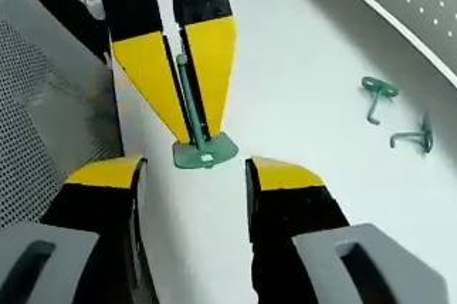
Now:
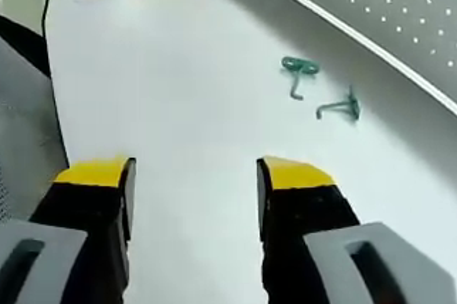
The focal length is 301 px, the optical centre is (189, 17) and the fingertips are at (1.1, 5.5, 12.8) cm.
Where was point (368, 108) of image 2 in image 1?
[439, 141]
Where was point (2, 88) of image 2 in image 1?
[57, 77]
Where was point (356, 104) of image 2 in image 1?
[430, 136]
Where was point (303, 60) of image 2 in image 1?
[383, 82]
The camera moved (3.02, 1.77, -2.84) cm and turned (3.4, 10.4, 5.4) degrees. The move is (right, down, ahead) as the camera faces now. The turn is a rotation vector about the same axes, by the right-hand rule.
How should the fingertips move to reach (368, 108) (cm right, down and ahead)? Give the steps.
Match in image 1: (439, 141)
Lens distortion: too large to triangulate
Depth by eye ≈ 26.5 cm
Right of the camera ≈ 18.8 cm
Down from the camera ≈ 9.5 cm
Offset = (right, down, depth) − fingertips = (18.8, 9.5, 26.5) − (1.1, 5.5, 12.8) = (17.7, 4.0, 13.7) cm
If I closed now, would that point be between the fingertips? no
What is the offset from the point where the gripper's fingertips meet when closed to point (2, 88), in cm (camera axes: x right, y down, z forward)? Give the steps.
Match in image 1: (57, 77)
Lens distortion: too large to triangulate
Depth by eye ≈ 27.1 cm
Right of the camera ≈ -20.1 cm
Down from the camera ≈ 7.6 cm
Offset = (right, down, depth) − fingertips = (-20.1, 7.6, 27.1) − (1.1, 5.5, 12.8) = (-21.2, 2.1, 14.3) cm
If I closed now, would that point be between the fingertips? no
